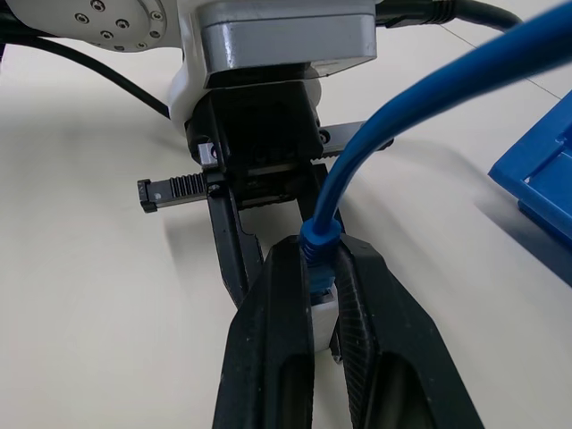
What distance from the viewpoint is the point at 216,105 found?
11.9cm

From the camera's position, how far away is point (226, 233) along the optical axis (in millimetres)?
124

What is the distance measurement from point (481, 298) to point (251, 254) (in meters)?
0.109

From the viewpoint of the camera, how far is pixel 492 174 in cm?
16.4

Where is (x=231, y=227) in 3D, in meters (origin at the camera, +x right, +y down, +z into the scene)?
(-0.018, 0.005, 0.124)

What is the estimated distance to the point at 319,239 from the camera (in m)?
0.084

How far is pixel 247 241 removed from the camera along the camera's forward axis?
12.3cm

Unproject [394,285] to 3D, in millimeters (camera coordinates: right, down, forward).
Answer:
(23, 14, 71)

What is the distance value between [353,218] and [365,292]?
0.388 ft

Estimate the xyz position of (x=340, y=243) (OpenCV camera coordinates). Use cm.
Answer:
(1.4, 0.7, 8.6)

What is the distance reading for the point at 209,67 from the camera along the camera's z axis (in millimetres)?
80

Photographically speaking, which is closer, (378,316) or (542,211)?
(378,316)

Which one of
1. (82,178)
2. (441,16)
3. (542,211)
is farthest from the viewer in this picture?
(82,178)

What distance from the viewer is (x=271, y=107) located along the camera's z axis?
124 mm

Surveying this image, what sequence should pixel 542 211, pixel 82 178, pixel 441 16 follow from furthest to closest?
1. pixel 82 178
2. pixel 542 211
3. pixel 441 16

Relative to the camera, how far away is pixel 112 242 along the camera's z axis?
0.563 feet

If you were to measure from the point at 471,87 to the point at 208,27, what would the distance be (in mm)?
57

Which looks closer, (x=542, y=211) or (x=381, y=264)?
(x=381, y=264)

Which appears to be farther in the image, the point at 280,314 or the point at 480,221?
the point at 480,221

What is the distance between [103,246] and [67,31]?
9.8 cm

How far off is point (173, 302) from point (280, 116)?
0.091m

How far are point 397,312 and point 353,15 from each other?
66mm

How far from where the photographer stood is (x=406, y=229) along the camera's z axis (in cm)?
18.1
